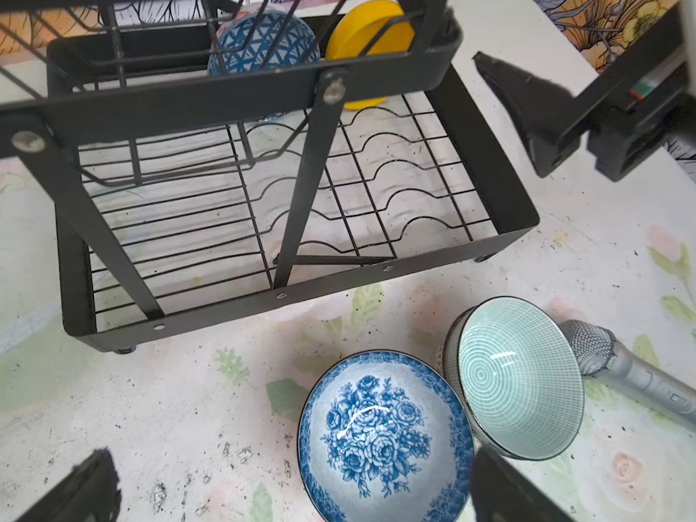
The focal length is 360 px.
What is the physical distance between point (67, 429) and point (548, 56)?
2.452 feet

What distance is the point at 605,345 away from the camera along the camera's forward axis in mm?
363

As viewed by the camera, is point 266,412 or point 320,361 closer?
point 266,412

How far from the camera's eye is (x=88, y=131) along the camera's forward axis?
0.331 ft

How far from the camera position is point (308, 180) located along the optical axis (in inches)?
6.56

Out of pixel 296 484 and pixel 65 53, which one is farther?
pixel 65 53

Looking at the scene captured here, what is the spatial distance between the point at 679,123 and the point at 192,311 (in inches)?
11.39

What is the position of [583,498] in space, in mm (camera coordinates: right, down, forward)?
(205, 198, 353)

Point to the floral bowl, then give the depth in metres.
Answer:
(383, 445), 0.290 metres

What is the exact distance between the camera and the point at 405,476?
28.0 cm

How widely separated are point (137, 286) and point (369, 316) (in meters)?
0.221

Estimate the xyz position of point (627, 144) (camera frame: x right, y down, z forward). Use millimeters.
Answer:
(132, -52, 196)

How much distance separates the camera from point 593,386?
15.70 inches

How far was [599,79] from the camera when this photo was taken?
0.188m

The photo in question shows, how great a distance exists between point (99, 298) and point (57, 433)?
4.07 inches

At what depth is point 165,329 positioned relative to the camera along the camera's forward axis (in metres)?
0.262

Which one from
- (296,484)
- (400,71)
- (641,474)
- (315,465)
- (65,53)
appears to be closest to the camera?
(400,71)

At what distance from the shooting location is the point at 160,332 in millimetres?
266
